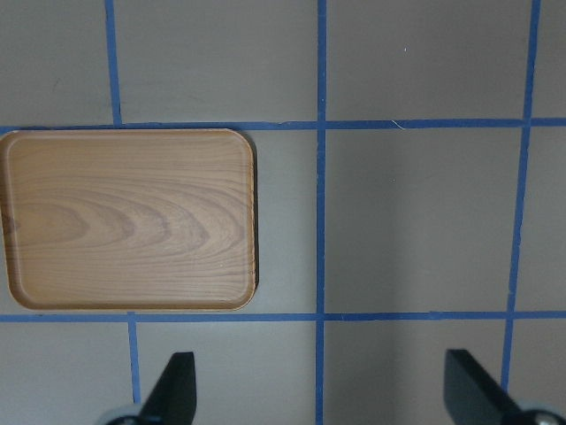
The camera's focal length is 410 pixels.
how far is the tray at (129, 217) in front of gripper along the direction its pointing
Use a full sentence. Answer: To be level with the tray at (129, 217), the gripper must still advance 34.8 centimeters.
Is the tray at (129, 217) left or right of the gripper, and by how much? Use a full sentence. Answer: The off-center distance of the tray at (129, 217) from the gripper centerline is 20.7 centimeters to the left.
